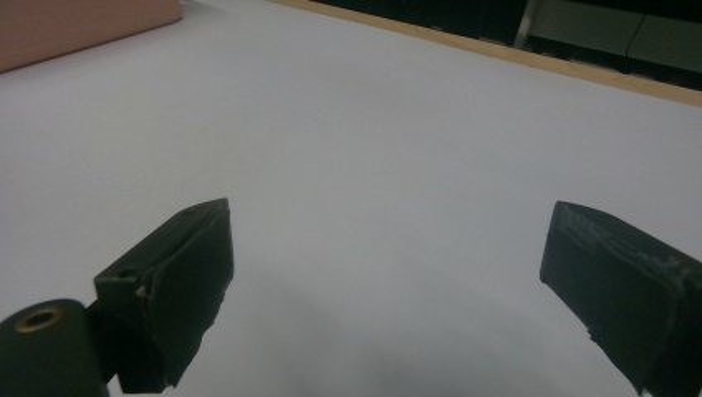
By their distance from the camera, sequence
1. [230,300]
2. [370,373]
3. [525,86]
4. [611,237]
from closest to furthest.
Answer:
[611,237]
[370,373]
[230,300]
[525,86]

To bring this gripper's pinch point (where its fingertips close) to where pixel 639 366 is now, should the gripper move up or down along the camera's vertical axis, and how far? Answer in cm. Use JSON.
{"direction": "down", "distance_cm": 2.4}

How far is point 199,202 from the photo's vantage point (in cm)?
22.3

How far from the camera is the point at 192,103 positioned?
1.014 ft

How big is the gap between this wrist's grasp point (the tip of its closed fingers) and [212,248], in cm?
5.2

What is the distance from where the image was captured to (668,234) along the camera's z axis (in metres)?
0.210

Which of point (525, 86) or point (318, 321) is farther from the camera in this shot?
point (525, 86)

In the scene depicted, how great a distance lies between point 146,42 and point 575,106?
0.450 meters

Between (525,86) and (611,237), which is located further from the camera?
(525,86)

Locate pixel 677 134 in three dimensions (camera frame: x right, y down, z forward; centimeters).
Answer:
(26.3, -5.1, 28.7)

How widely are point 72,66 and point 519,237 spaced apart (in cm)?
42.9

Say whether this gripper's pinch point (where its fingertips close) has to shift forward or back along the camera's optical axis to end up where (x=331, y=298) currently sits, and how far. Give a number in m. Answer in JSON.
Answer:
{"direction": "forward", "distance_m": 0.065}

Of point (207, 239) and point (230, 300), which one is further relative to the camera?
point (230, 300)

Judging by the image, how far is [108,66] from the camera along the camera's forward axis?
1.167ft

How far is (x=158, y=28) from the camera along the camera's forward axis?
43.5 centimetres

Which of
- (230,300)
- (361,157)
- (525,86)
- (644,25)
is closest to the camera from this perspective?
(230,300)

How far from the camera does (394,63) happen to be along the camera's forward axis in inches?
14.79

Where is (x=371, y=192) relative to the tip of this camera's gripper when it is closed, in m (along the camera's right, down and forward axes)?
(0.005, -0.010, 0.120)

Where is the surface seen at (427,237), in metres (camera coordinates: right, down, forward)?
(0.044, 0.023, 0.206)

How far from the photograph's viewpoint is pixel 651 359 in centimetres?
6.2

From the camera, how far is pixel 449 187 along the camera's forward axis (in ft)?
0.778

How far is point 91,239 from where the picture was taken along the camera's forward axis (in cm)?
20.1

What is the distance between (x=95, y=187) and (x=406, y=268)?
0.204 meters

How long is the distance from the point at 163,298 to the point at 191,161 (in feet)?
0.693

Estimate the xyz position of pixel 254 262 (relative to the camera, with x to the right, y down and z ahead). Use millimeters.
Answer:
(-51, 34, 192)

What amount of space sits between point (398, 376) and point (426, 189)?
0.120 metres

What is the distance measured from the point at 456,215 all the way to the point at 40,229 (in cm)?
24.2
